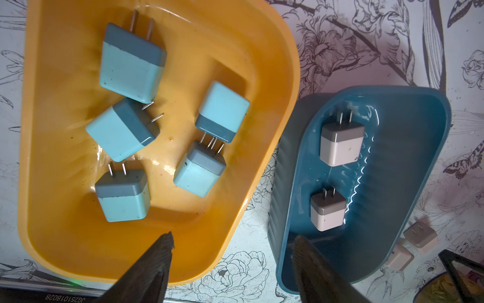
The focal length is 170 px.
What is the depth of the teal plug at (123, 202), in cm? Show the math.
Physical size ≈ 4.8 cm
Opposite edges: (120, 173), (125, 220)
Size in the image = sqrt((125 - 120)^2 + (220 - 173)^2) = 47 px
Depth = focal length * physical size / size in the image = 170 * 4.8 / 47 = 17.4 cm
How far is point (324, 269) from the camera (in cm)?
6.7
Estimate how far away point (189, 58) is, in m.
0.165
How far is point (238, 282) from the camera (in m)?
0.297
